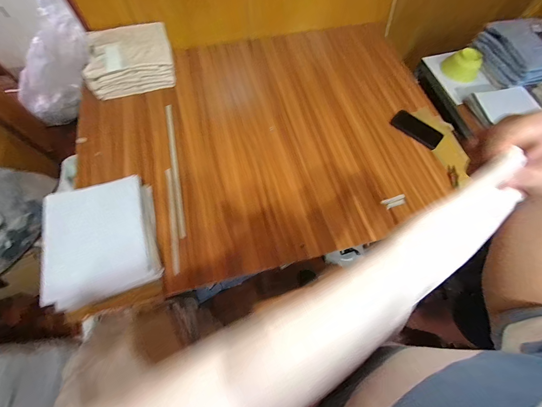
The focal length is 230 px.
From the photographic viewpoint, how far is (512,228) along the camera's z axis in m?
0.320

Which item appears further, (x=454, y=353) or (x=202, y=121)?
(x=202, y=121)

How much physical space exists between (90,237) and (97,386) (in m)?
0.445

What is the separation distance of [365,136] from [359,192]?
0.222 meters

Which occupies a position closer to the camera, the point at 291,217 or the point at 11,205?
the point at 291,217

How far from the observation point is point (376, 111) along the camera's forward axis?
0.826 metres

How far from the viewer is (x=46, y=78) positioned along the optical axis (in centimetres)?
156.8

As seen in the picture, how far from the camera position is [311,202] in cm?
69.3

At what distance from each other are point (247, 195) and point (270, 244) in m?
0.162

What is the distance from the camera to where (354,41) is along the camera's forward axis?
967 mm

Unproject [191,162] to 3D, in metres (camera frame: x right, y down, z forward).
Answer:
(-0.246, -0.126, 0.728)

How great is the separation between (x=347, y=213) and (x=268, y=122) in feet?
1.313

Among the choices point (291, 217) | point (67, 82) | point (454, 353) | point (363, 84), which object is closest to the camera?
point (454, 353)

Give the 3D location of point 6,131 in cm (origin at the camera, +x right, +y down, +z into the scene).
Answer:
(-148.8, -40.4, 132.0)

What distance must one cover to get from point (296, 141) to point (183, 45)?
1.982 ft

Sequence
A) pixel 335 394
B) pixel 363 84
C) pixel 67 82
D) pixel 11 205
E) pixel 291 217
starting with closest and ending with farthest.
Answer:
1. pixel 335 394
2. pixel 291 217
3. pixel 363 84
4. pixel 11 205
5. pixel 67 82

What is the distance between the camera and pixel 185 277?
598 millimetres

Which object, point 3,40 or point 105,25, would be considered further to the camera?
point 3,40

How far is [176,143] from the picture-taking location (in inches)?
29.68

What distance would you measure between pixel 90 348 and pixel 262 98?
1.003 meters

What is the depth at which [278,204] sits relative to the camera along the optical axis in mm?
688

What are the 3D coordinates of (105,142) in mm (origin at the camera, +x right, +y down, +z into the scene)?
(-530, -193, 749)

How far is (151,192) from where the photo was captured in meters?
0.681
